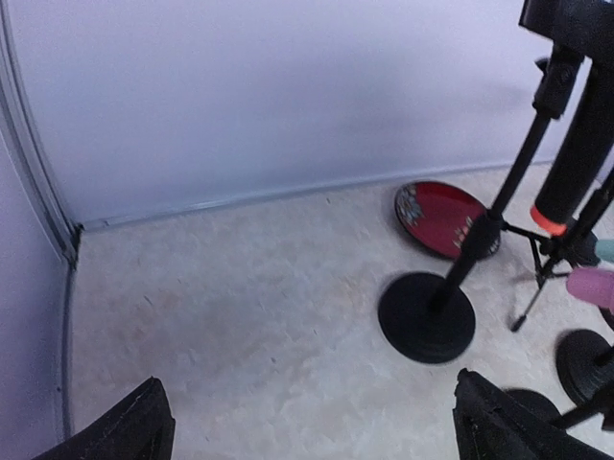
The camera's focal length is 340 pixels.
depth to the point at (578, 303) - 36.8 centimetres
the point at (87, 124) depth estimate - 31.4 centimetres
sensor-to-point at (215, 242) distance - 38.7 centimetres
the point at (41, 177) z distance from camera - 31.0 centimetres
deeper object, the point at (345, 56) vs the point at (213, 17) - The point at (345, 56)
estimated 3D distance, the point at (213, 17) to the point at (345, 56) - 16.2 centimetres
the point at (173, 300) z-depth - 32.4 centimetres
